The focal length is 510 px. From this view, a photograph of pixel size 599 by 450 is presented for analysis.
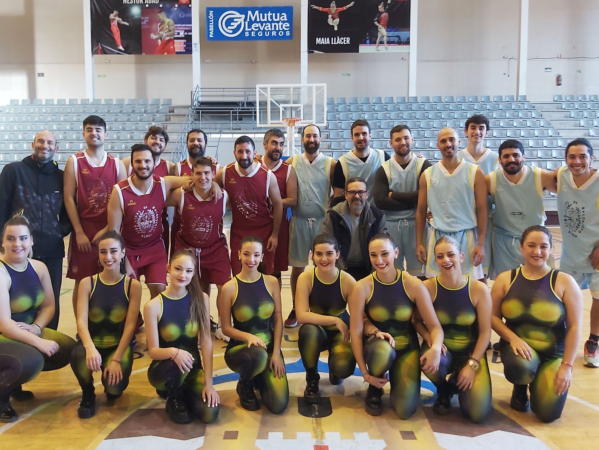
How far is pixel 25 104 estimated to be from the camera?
16233mm

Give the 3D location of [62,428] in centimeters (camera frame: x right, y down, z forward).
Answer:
(-130, 111, 273)

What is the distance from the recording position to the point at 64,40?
56.6 ft

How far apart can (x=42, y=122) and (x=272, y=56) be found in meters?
7.50

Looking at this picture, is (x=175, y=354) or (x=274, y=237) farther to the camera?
(x=274, y=237)

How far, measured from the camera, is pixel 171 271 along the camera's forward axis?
9.56 feet

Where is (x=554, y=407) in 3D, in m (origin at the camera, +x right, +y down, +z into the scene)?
(1.38, 0.99, 2.82)

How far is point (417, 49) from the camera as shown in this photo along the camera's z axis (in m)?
17.3

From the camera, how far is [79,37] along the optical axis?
17.3 metres

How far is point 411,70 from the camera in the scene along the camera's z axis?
15.8 meters

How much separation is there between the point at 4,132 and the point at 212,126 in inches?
233

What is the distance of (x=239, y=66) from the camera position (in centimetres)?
1720

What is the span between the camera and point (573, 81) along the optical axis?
694 inches

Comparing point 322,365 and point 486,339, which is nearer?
point 486,339

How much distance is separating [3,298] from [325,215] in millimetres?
2365

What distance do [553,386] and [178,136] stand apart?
13180 mm

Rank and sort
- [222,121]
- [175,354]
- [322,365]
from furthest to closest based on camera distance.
[222,121] → [322,365] → [175,354]

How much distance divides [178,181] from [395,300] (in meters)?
1.93

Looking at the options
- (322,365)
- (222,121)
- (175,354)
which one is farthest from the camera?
(222,121)

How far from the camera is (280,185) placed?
442 centimetres

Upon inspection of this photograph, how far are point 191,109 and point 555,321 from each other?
13.9 meters

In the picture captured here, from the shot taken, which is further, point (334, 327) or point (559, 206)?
point (559, 206)

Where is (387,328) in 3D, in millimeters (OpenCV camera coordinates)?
(515, 605, 3020)
